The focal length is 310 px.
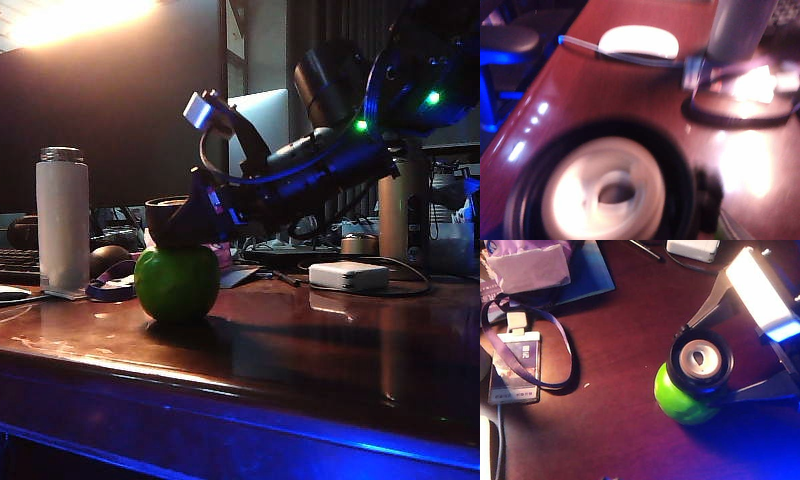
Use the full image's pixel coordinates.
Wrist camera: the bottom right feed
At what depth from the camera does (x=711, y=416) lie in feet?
1.077

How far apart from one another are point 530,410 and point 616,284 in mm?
230

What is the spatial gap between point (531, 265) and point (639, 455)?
0.283 metres

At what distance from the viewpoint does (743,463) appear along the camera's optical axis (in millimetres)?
351

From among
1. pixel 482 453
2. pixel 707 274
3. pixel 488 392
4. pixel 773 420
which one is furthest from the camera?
pixel 707 274

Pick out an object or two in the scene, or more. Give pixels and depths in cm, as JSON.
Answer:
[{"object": "badge", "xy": [514, 373], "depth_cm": 40.5}, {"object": "black thermos bottle cap", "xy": [701, 360], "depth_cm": 29.7}, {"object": "purple packet", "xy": [524, 242], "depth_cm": 39.4}, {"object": "green apple", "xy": [679, 400], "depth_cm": 31.2}]

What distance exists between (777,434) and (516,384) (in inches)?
12.96

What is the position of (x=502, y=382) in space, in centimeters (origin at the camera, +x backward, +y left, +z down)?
(-39.9, 17.8, 2.9)

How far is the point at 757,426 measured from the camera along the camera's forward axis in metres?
0.371

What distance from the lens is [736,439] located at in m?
0.363

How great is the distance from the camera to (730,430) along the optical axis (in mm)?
369

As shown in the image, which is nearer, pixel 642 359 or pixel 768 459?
pixel 768 459

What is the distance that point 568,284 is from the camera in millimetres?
472

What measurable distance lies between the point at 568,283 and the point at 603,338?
0.100 m

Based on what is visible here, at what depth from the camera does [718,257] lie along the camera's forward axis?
0.504m

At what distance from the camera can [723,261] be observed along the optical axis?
50.1cm

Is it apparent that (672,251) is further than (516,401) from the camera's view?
Yes

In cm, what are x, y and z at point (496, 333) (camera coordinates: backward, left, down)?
(-44.0, 20.5, -3.8)
